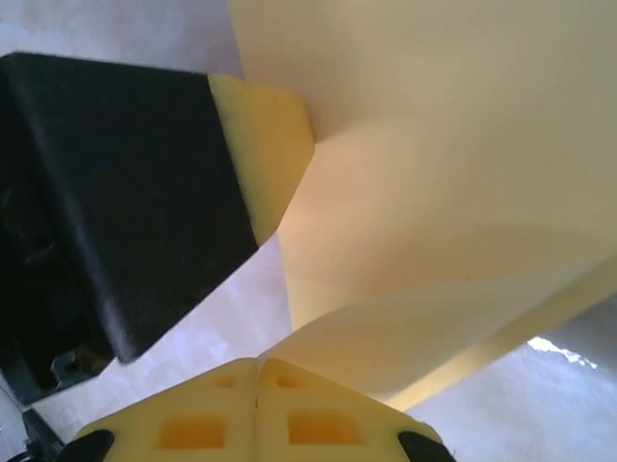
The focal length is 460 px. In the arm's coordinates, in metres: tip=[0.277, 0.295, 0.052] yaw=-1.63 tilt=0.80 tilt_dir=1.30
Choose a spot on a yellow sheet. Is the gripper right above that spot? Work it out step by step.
Yellow sheet: pixel (454, 55)
Spot straight below the gripper: (371, 307)
Error right in the picture ~ 0.016 m
Error up in the picture ~ 0.064 m
Picture right, in the arm's axes = (cos(yaw), sin(yaw)) = (cos(-1.63), sin(-1.63)) = (-0.059, -0.998)
Picture up, in the arm's axes = (-sin(yaw), cos(yaw)) = (0.998, -0.059)
Move = error right * picture right + error up * picture up = 0.016 * (-0.059, -0.998) + 0.064 * (0.998, -0.059) = (0.063, -0.020) m
New position = tip + move = (0.277, 0.295) + (0.063, -0.020) = (0.340, 0.275) m
Distance to move = sqrt(0.063**2 + (-0.020)**2) = 0.066 m
Lined up (within 0.02 m)? 0.066 >= 0.02, so no
